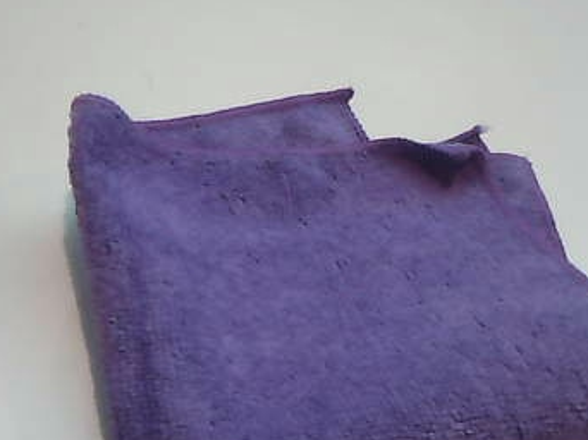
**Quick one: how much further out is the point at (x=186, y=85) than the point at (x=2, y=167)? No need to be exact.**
By about 2 in.

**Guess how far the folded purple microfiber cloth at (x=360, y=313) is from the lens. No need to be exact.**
9 in.

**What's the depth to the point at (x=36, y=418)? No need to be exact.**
I'd say 8 in.

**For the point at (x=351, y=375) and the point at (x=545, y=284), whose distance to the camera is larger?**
The point at (x=545, y=284) is further away.

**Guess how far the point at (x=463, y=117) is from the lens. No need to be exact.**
Estimated at 14 in.

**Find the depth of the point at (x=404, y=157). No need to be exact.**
Depth: 12 in.

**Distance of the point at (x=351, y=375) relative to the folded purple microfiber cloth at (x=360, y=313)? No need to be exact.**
I get 1 in.

